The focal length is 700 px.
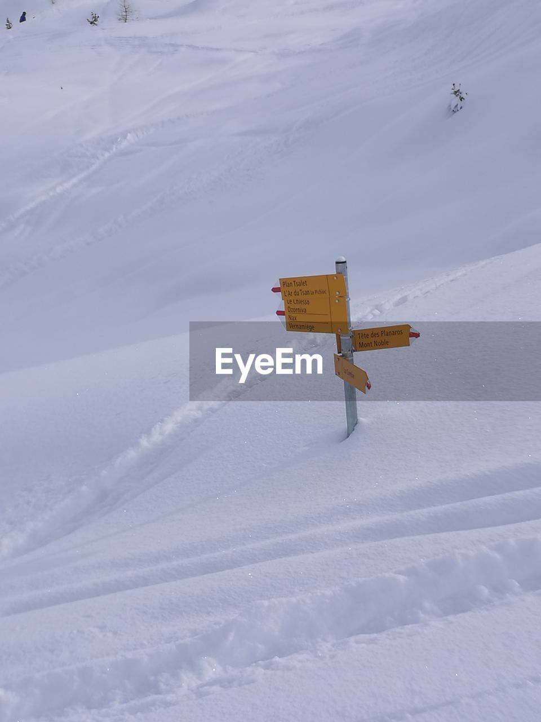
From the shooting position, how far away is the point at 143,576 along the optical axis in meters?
3.42

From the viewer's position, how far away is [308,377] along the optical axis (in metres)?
5.94

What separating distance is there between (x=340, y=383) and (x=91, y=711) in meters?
3.59

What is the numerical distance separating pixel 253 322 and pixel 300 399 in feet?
9.08

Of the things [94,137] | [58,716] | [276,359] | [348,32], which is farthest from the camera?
[348,32]

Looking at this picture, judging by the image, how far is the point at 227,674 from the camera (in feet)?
8.30

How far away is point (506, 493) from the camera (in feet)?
11.2

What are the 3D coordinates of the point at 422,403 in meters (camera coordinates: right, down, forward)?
(1.08, 0.30, 4.91)

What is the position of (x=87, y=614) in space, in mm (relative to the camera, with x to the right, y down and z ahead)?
(-826, 1145, 3146)

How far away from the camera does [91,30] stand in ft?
90.2

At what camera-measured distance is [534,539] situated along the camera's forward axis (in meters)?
2.88

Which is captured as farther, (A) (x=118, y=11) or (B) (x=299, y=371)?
(A) (x=118, y=11)

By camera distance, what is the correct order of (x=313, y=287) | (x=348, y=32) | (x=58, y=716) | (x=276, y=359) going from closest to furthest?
(x=58, y=716)
(x=313, y=287)
(x=276, y=359)
(x=348, y=32)

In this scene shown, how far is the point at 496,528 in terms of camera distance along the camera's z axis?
3064 millimetres

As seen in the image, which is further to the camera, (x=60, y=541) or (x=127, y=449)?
(x=127, y=449)

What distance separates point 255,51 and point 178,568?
2314 centimetres

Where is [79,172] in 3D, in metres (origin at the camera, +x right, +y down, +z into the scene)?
(-4.73, -4.64, 17.20)

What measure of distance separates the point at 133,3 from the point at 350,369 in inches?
1433

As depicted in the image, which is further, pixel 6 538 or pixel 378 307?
pixel 378 307

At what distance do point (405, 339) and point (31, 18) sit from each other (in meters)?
37.0

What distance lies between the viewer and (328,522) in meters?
3.57

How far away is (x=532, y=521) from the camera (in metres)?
3.07

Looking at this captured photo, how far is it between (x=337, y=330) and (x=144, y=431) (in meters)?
2.06
